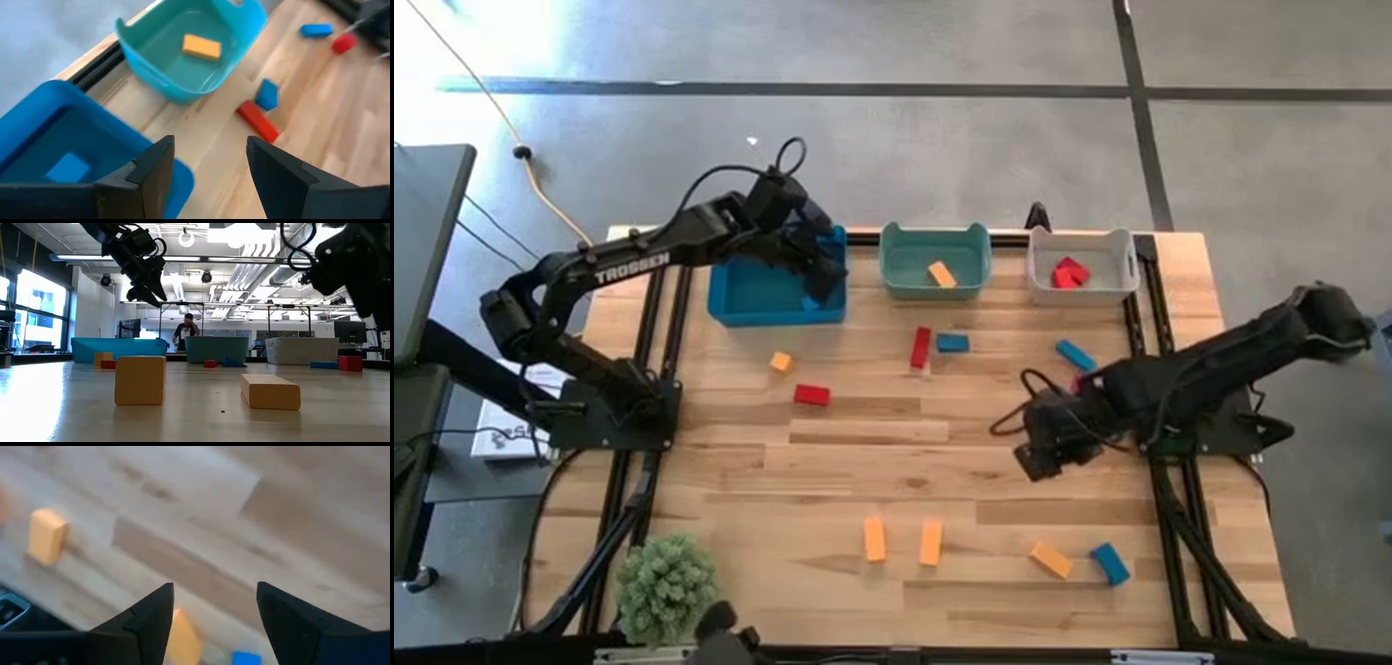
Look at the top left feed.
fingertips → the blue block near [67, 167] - 18.1 cm
